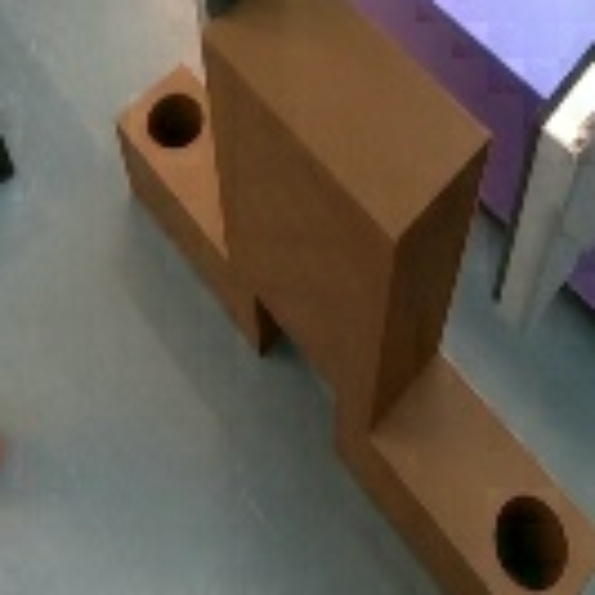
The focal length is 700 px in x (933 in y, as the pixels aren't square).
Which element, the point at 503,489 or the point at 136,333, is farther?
the point at 136,333

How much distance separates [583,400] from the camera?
0.23m

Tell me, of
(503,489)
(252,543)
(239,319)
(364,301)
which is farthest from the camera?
(239,319)

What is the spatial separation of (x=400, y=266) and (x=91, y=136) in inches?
6.74

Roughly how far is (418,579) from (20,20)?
0.23m

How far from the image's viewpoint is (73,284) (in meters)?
0.25

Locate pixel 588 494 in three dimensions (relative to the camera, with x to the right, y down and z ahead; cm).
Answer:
(9.1, 4.6, 21.5)

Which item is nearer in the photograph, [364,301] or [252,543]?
[364,301]

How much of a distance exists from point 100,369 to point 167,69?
0.10 metres

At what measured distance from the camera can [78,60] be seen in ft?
0.95

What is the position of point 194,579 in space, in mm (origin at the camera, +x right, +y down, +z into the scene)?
(-30, 62, 207)

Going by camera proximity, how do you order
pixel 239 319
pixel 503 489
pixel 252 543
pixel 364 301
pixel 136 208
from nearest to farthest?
pixel 364 301
pixel 503 489
pixel 252 543
pixel 239 319
pixel 136 208

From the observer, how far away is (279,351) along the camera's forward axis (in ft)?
0.77

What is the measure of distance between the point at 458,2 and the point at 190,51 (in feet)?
0.39

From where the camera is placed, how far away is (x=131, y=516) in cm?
21.4

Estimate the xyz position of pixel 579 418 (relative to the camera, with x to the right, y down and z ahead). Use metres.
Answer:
(0.092, 0.030, 0.225)

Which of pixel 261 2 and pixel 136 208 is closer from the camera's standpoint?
pixel 261 2

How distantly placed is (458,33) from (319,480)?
11.7 centimetres

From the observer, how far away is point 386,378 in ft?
0.58

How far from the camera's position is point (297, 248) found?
16.9cm

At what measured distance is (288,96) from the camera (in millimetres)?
146

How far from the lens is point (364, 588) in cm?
20.5

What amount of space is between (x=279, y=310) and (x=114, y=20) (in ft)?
0.51
